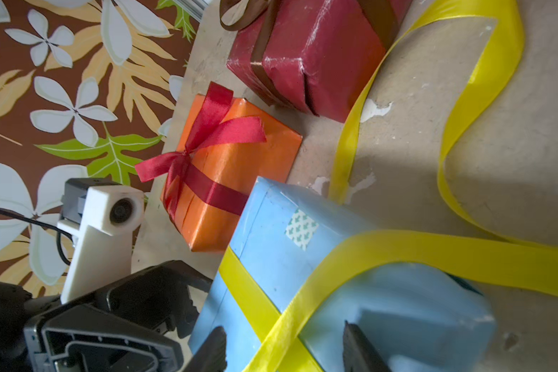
What is the Euclidean distance from the gripper fingertips to the red ribbon? Use centimeters. Leave out the unit.
Answer:
15.5
How deep is the dark red box at 324,53 relative to the fingertips, in the gripper's pointing direction? Use centimeters. Leave out the unit.
Answer:
12.8
Say how far the tool tip is from the orange gift box at 232,164. Use centimeters. Leave out the unit.
Answer:
14.8
How big is the sideways gap from the hand to the dark red box at 324,53, and which way? Use centimeters.
Answer:
2.6 right
How should the TCP move vertically in its camera image, up or down, to point straight at the dark red box at 324,53?
Answer:
up
